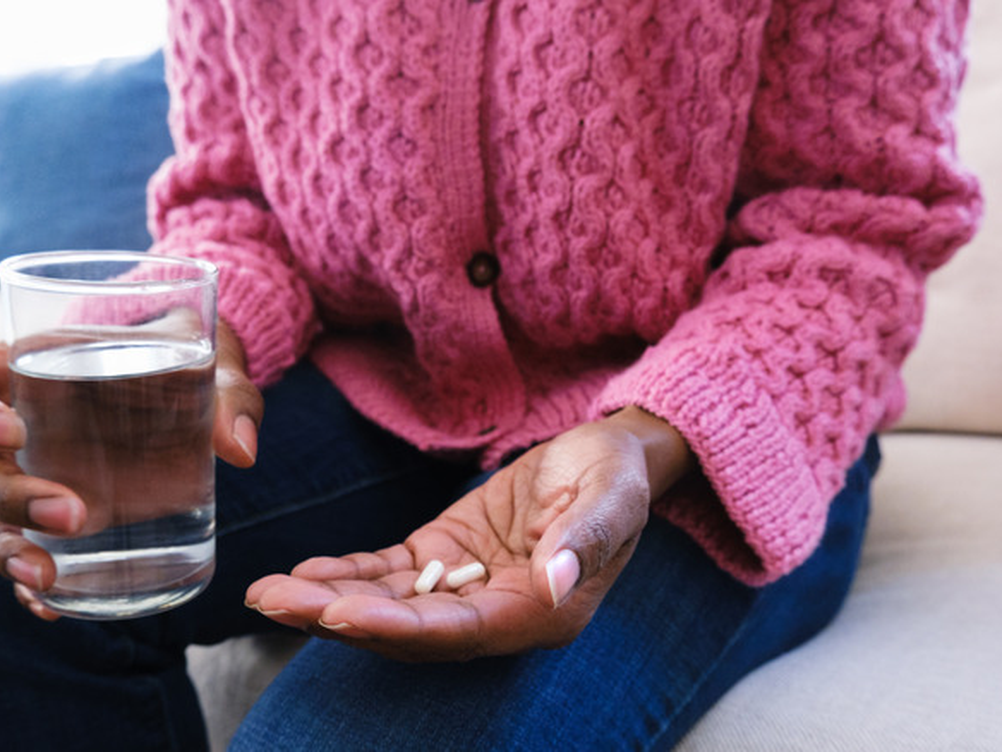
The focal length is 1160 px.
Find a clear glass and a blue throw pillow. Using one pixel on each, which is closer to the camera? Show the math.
Clear glass: pixel (117, 419), depth ≈ 40.0 cm
Blue throw pillow: pixel (43, 162), depth ≈ 117.1 cm
Depths: 40.0 < 117.1
Closer to the camera: clear glass
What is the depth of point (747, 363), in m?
0.504
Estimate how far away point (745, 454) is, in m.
0.486
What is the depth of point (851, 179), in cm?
55.8
